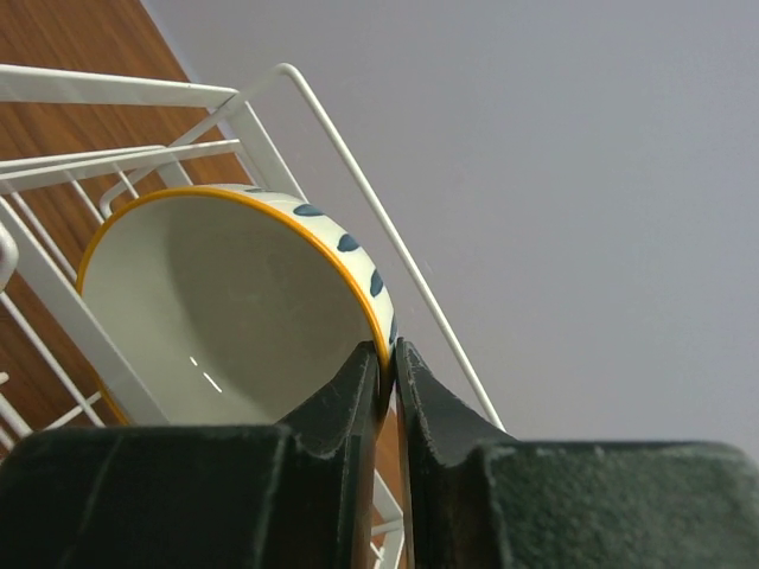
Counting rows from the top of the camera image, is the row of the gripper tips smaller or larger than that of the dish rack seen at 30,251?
larger
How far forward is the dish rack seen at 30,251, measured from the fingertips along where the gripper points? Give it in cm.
2.0
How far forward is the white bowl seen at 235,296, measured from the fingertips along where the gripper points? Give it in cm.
2.8
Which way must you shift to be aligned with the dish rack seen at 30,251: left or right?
left
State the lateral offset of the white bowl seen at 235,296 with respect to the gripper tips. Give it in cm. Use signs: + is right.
-5.6
